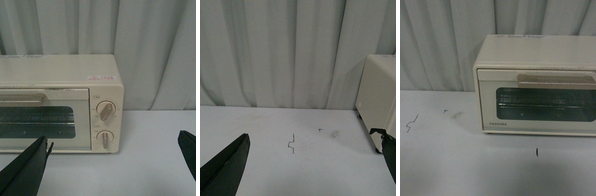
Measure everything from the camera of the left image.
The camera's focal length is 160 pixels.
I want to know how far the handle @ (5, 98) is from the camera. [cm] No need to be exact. approx. 28 centimetres
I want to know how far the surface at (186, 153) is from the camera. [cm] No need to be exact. approx. 9 centimetres
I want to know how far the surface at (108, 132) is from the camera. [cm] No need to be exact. approx. 35 centimetres
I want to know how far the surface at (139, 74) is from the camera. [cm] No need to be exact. approx. 50 centimetres
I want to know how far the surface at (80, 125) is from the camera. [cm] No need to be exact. approx. 34 centimetres
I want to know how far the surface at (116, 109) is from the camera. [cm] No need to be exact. approx. 31 centimetres
